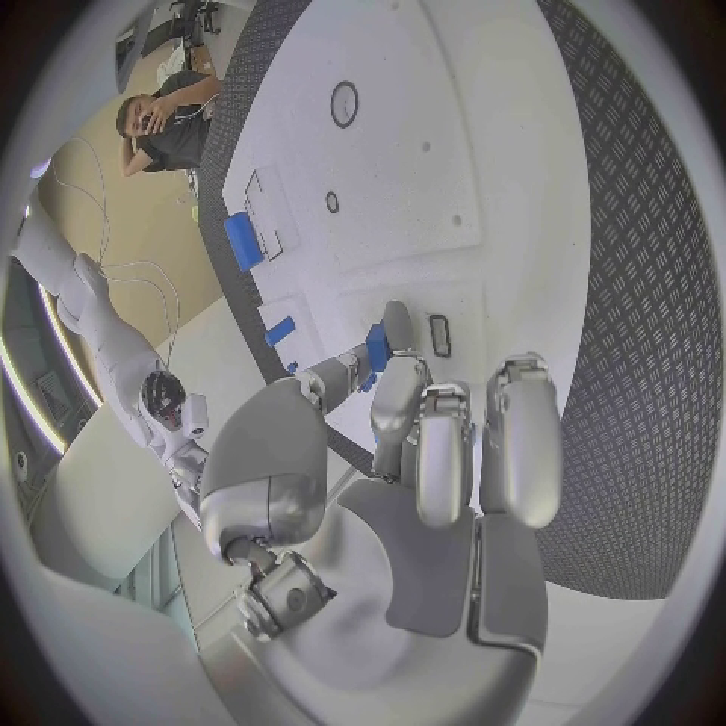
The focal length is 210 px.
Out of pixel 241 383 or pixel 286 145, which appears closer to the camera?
pixel 286 145

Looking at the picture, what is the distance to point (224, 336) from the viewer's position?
1.272m

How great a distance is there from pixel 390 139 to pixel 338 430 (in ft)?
1.165

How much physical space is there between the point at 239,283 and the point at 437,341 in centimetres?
44.2

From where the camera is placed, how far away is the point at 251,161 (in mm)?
165

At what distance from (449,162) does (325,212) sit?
92mm

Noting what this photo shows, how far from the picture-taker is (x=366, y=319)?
15.8cm

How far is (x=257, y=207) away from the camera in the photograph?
16.6cm

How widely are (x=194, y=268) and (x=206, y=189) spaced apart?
1220 millimetres

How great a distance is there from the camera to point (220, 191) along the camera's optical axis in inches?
10.40

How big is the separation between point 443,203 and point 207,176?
0.467 m

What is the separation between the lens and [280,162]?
0.141 metres

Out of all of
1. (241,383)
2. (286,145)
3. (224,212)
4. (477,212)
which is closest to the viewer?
(477,212)

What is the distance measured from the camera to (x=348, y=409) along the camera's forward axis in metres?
0.288

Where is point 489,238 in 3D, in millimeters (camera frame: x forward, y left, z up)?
(81, -59, 49)

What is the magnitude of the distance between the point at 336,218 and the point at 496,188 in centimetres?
10.1

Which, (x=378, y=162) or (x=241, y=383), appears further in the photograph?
(x=241, y=383)

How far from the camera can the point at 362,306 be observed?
0.507 feet

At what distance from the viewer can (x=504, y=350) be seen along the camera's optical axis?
101 millimetres

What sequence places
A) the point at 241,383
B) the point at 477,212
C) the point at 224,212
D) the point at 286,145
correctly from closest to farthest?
1. the point at 477,212
2. the point at 286,145
3. the point at 224,212
4. the point at 241,383

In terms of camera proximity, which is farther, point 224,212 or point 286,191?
point 224,212

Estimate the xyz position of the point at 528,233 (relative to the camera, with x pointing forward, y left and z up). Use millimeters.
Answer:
(67, -72, 47)

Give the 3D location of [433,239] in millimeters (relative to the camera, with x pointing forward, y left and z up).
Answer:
(94, -34, 51)
